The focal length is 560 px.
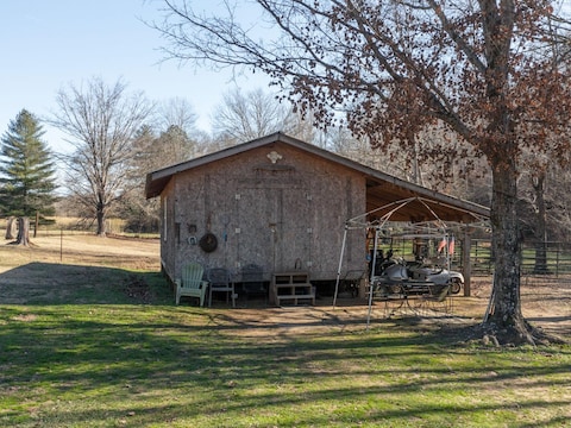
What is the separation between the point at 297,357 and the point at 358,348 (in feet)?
3.64

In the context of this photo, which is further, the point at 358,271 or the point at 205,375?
the point at 358,271

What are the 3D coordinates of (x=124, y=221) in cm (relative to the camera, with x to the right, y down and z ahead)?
(-1476, 71, 5148)

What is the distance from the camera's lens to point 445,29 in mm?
9346

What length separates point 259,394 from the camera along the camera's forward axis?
6.08 meters

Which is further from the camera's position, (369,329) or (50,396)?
(369,329)

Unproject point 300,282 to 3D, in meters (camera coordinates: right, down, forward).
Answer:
(0.37, 1.67, 13.68)

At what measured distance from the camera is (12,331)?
913cm

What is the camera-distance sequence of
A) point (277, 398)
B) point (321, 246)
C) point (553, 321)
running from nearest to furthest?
point (277, 398), point (553, 321), point (321, 246)

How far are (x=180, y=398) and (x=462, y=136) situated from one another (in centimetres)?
650

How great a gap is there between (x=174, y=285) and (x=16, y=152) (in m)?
40.2

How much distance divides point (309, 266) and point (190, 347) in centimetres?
577

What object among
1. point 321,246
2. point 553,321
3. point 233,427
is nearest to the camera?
point 233,427

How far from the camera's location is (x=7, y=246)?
83.8ft

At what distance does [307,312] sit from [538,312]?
5.37 m

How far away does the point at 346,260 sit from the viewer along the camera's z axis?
14163 mm

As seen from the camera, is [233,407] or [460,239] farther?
[460,239]

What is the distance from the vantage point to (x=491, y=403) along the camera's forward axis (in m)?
5.94

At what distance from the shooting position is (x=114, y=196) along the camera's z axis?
139ft

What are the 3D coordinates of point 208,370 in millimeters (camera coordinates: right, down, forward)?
(-972, 1985, 7111)

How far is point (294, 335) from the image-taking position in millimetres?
9678

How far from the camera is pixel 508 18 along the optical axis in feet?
29.8

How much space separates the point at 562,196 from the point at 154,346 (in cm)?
2595
